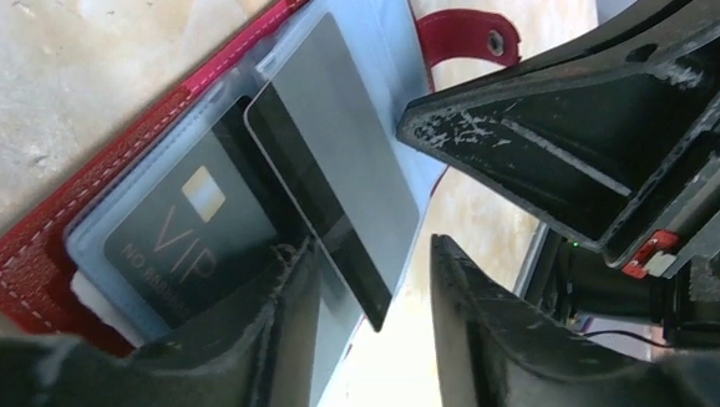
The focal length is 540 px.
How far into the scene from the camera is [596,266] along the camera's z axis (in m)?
0.358

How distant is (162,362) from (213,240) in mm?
60

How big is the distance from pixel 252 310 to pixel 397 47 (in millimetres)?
127

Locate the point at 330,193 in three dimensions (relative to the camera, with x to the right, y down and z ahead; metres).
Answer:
(-0.008, -0.003, 0.158)

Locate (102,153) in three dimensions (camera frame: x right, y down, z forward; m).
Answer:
(-0.053, -0.010, 0.112)

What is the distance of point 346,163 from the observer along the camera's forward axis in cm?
16.5

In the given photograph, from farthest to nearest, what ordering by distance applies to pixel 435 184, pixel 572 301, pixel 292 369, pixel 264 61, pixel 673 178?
1. pixel 572 301
2. pixel 435 184
3. pixel 673 178
4. pixel 264 61
5. pixel 292 369

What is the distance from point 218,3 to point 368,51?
0.056 meters

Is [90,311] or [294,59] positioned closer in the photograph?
[90,311]

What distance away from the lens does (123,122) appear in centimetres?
11.7

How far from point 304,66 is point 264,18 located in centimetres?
1.7

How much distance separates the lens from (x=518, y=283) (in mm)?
331

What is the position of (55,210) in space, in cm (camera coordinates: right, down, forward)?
(-5.8, 0.1, 10.3)

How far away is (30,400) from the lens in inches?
1.30

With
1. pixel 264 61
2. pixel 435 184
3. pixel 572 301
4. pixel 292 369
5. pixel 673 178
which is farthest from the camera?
pixel 572 301

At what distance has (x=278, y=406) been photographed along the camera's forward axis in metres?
0.089

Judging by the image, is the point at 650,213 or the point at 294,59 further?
the point at 650,213

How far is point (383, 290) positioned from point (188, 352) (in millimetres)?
115

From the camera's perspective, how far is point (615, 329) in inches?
14.45

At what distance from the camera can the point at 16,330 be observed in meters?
0.102

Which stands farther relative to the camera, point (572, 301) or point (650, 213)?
point (572, 301)

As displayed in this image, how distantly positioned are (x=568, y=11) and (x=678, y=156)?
11.32 inches

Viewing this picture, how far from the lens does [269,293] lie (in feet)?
0.328
